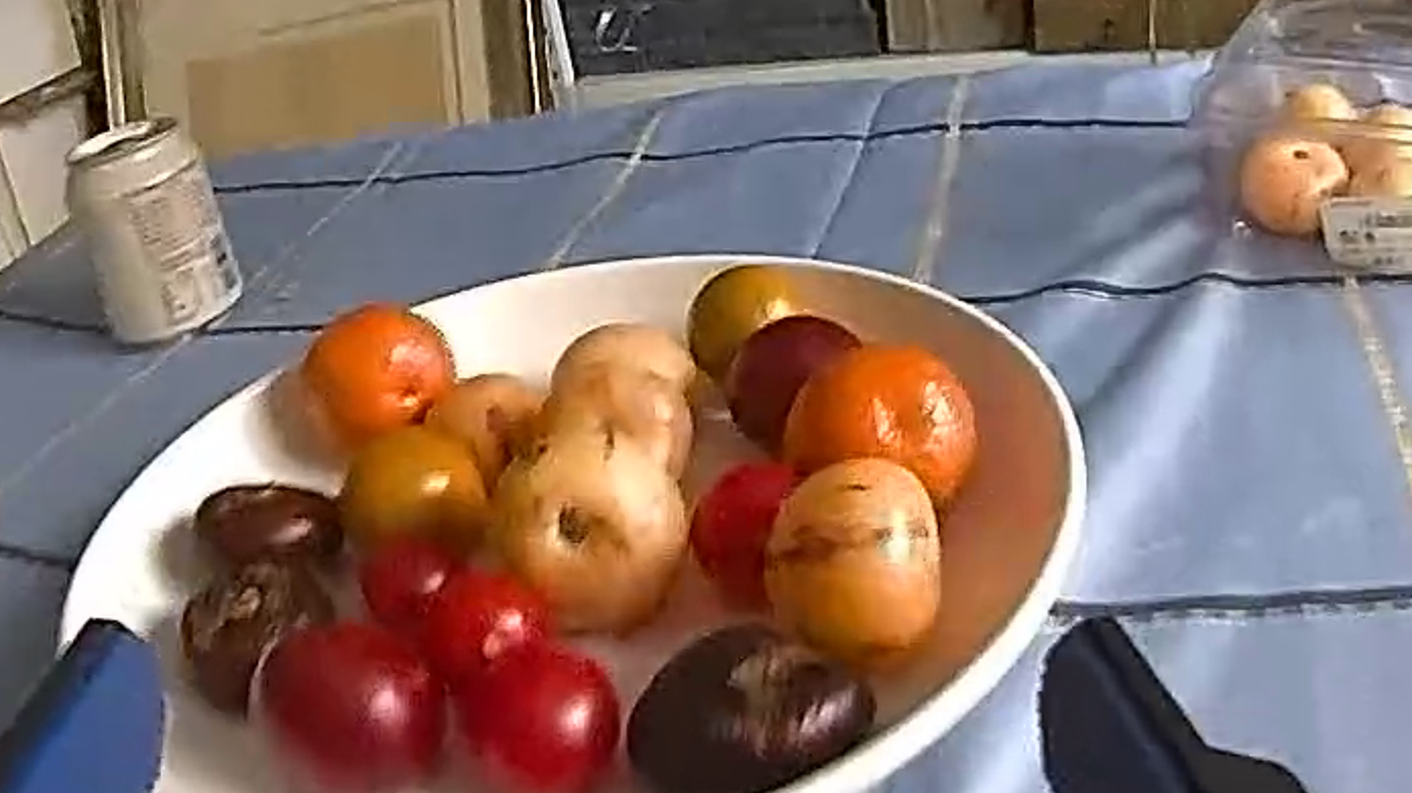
If the image is read out row by row starting from the top, is the dark purple fruit @ (745, 706) reached after the tan fruit @ (589, 513)?
yes

Treating the image as a 2D array with row 0 at the bottom, is the tan fruit @ (589, 513) in a lower-numbered row than the dark purple fruit @ (745, 706)?
no

